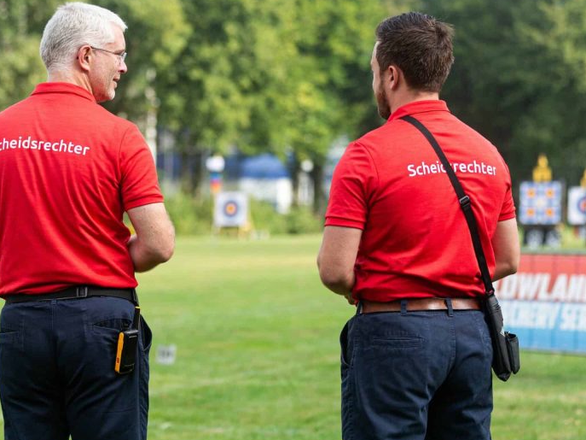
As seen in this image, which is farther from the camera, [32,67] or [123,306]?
[32,67]

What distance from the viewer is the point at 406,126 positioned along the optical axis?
4.25 metres

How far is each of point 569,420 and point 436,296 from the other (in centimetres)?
549

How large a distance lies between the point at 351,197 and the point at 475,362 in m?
0.71

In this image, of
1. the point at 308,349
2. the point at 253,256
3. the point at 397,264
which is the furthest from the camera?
the point at 253,256

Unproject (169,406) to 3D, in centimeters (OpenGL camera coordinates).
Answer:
(-97, -146, -984)

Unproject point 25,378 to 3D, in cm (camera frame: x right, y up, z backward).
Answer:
(-91, -54, -424)

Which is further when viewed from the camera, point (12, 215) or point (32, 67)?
point (32, 67)

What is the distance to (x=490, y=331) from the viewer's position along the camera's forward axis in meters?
4.37

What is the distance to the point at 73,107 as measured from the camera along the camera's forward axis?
168 inches

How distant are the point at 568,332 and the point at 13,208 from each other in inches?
309

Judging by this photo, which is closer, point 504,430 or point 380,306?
point 380,306

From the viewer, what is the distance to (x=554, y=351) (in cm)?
1129

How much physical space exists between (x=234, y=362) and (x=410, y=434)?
8.41 m

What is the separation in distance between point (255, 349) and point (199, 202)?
1608 inches

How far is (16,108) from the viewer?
14.1ft

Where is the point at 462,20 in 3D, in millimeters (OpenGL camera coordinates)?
(8908, 10442, -66454)

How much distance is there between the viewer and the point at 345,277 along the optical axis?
165 inches

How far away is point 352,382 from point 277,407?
18.5ft

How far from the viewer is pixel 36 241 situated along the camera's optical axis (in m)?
4.20

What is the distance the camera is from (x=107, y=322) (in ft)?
13.7

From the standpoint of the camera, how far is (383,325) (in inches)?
165

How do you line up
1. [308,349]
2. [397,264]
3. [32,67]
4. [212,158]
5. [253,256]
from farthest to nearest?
[212,158], [32,67], [253,256], [308,349], [397,264]
